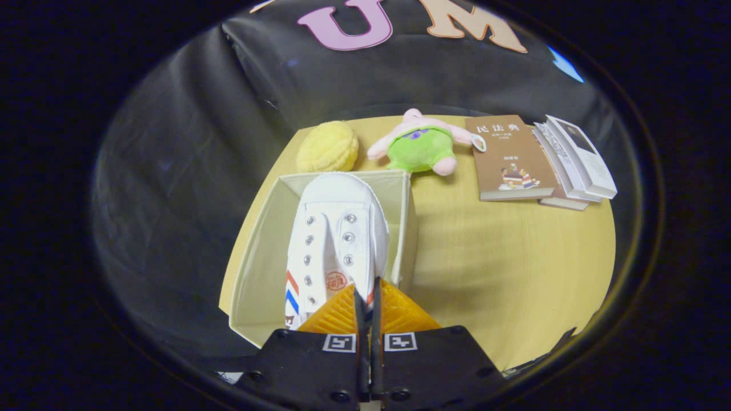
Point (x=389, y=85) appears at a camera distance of 53 cm.
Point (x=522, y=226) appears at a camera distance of 28 cm.
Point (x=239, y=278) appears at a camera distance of 20 cm.
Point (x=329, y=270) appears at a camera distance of 13 cm.
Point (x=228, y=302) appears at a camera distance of 37 cm.
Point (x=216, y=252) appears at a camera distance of 60 cm.
